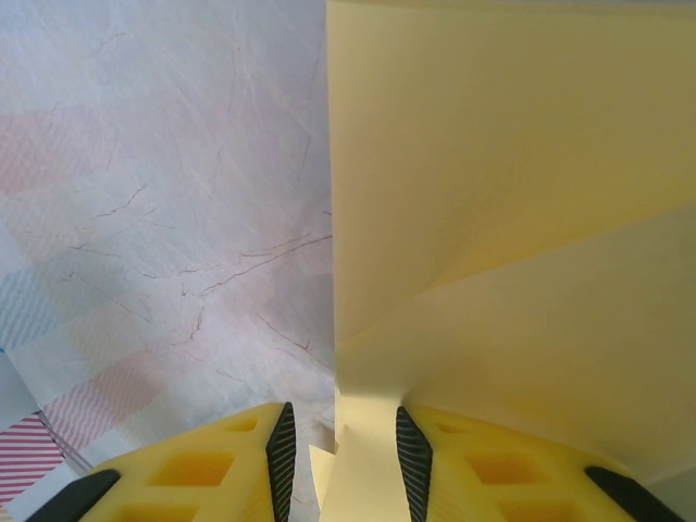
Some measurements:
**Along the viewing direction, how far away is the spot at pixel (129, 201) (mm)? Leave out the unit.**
126

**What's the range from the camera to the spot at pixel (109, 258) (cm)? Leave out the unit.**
16

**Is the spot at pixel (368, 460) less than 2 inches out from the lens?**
No

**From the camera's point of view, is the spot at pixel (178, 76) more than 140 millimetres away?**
No

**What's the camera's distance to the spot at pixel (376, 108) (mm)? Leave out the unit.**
64

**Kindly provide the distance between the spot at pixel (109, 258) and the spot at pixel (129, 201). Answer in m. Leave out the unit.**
0.04

